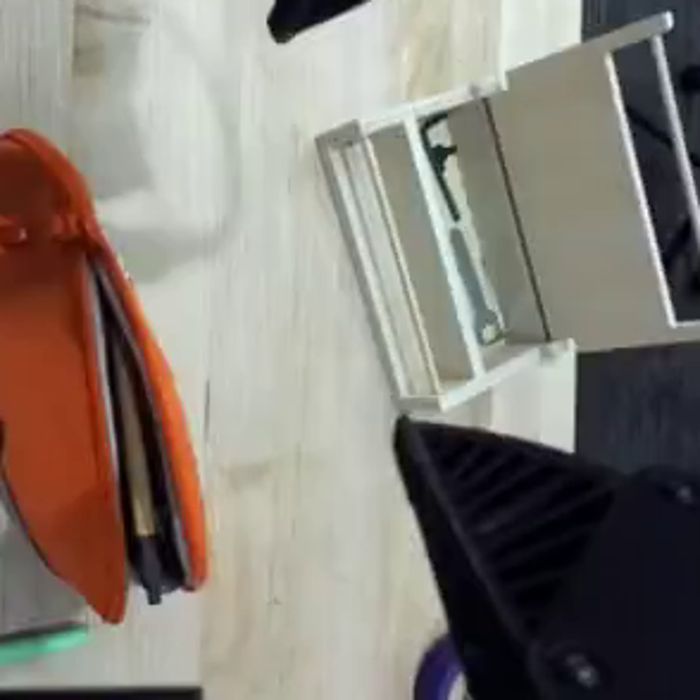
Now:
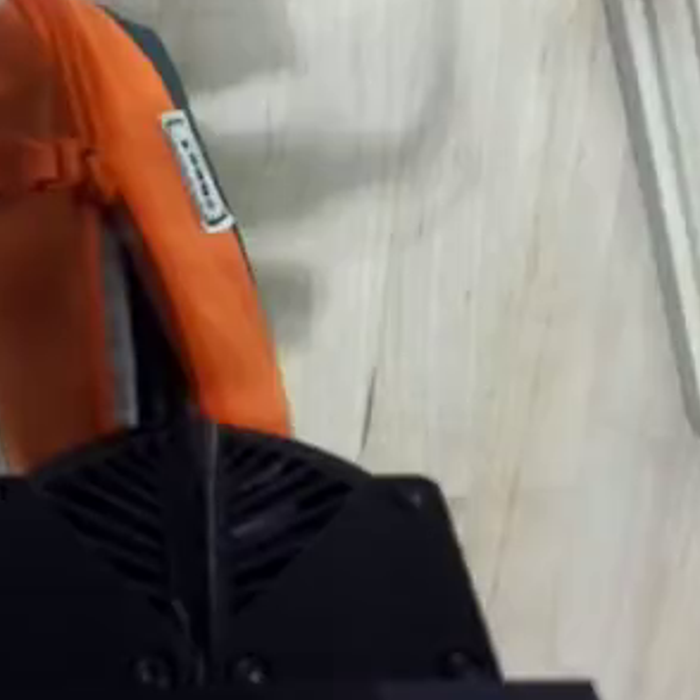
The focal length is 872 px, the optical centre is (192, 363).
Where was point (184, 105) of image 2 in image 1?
[95, 205]
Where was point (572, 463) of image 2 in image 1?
[331, 435]
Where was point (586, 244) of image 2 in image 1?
[324, 296]
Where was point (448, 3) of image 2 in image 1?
[233, 151]
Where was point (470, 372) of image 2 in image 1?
[265, 377]
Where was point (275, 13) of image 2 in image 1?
[134, 154]
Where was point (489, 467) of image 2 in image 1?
[282, 440]
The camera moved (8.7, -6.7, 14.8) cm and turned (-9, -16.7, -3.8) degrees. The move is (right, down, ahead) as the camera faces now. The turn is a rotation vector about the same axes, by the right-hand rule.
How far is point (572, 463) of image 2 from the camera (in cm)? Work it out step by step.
Match in image 1: (331, 435)
Lens distortion: small
Corrected for the turn = (331, 435) rotated by (9, 16.7, 3.8) degrees = (612, 316)
Shift in y = 316 - 463 = -147 px
Pixels from centre = 316 - 363 = -47 px
Depth = (focal length * move down - pixels from centre * move ahead) / shift = (872 * (-6.7) - (-47) * 14.8) / (-147) = (-5842.4 - (-695.6)) / (-147) = -5146.8 / (-147) = 35.0 cm
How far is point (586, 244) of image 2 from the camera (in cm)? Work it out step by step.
Match in image 1: (324, 296)
Lens distortion: small
Corrected for the turn = (324, 296) rotated by (9, 16.7, 3.8) degrees = (622, 160)
Shift in y = 160 - 244 = -84 px
Pixels from centre = 160 - 363 = -203 px
Depth = (focal length * move down - pixels from centre * move ahead) / shift = (872 * (-6.7) - (-203) * 14.8) / (-84) = (-5842.4 - (-3004.4)) / (-84) = -2838 / (-84) = 33.8 cm
